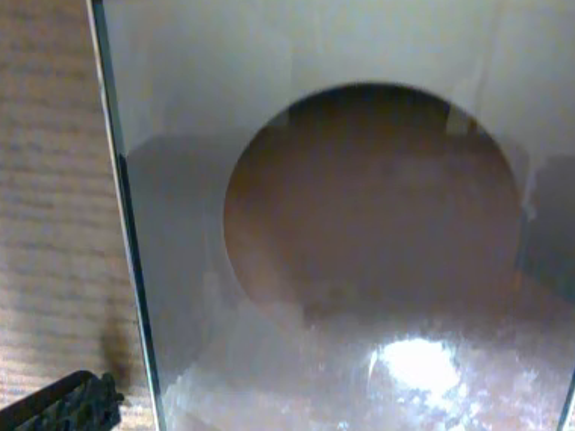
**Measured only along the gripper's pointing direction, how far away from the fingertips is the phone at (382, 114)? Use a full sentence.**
The approach-axis offset between the TCP and the phone at (382, 114) is 0.6cm.

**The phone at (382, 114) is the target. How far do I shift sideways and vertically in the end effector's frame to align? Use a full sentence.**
The sideways and vertical offset from the gripper's axis to the phone at (382, 114) is 0.6cm right and 5.5cm up.

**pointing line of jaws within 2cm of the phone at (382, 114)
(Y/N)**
N

